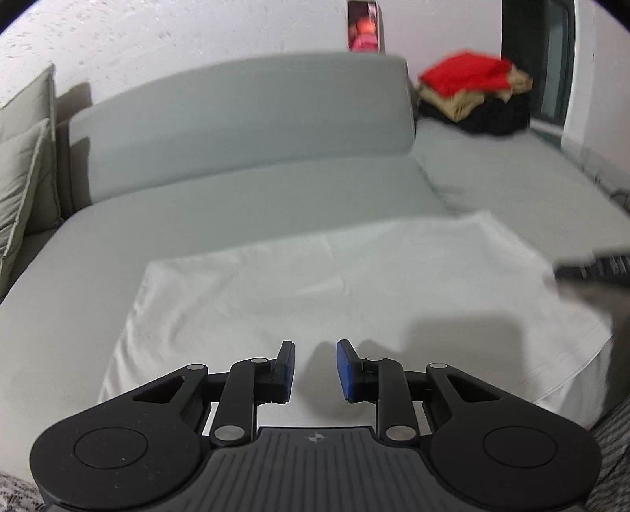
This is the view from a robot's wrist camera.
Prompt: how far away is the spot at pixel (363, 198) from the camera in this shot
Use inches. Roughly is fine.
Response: 12 in.

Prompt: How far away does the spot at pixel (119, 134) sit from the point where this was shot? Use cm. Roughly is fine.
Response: 48 cm.

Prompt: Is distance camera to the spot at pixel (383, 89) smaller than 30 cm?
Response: No.

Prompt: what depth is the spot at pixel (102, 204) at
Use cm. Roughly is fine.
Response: 46 cm.

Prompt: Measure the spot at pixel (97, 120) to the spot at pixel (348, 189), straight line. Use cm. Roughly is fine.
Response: 62 cm.

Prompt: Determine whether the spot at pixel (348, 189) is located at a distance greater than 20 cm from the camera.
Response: Yes.

